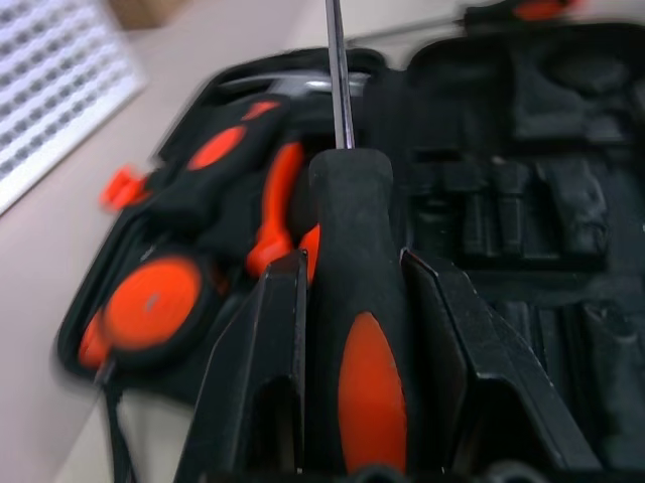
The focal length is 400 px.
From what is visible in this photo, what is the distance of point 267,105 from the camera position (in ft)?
0.810

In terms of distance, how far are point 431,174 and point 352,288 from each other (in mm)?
136

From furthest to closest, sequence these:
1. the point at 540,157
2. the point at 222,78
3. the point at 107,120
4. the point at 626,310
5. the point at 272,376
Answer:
the point at 107,120, the point at 222,78, the point at 540,157, the point at 626,310, the point at 272,376

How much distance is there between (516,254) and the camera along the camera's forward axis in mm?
167

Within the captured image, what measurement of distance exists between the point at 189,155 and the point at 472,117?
0.161 m

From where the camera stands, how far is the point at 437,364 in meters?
0.065

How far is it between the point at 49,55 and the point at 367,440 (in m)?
0.342

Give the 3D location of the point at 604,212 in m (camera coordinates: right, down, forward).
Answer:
(0.122, -0.013, 0.173)

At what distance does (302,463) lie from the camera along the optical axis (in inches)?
2.44

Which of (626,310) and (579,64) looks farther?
(579,64)

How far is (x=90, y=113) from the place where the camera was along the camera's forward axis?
1.038ft

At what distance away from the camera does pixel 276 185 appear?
0.203 meters

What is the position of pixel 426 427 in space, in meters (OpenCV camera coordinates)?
(0.017, 0.030, 0.065)

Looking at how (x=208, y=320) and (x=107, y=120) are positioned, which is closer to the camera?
(x=208, y=320)

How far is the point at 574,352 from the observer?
140mm

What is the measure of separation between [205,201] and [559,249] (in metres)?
0.165

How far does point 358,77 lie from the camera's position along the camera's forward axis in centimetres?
25.1
